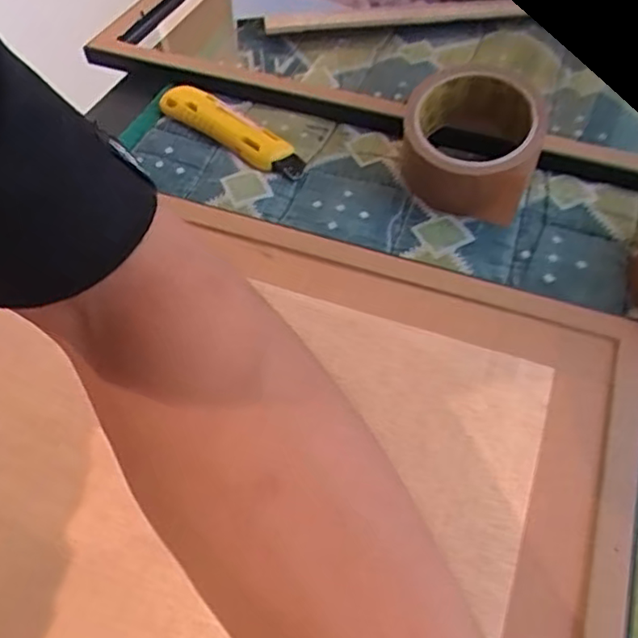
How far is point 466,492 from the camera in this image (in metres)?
0.307

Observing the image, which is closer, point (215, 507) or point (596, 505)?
point (215, 507)

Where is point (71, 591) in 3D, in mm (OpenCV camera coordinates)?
(-112, 123, 280)

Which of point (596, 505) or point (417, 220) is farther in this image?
point (417, 220)

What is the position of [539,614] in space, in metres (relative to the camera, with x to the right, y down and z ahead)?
(0.098, 0.131, 0.274)

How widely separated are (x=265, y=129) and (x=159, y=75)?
0.129 m

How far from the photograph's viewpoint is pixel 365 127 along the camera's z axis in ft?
1.647

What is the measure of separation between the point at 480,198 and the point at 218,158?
202 mm

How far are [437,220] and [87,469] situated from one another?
27.6cm

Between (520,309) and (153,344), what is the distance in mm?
258

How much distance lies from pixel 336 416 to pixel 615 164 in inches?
14.15

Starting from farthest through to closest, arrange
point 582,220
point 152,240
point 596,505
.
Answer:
point 582,220, point 596,505, point 152,240

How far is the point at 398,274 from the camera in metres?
0.394

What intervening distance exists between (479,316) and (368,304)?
6.7 cm

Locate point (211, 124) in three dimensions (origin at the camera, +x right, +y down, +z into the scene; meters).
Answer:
(-0.087, -0.158, 0.502)

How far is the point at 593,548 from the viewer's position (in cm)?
28.7

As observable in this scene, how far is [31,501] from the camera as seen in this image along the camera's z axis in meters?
0.311

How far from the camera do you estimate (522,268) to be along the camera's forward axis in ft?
1.344

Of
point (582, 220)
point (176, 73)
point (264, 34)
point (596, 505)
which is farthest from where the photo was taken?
point (264, 34)

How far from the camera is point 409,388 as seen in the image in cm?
34.2

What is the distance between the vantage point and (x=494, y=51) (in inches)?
22.26

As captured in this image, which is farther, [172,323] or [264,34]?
[264,34]

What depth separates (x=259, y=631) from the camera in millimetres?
161
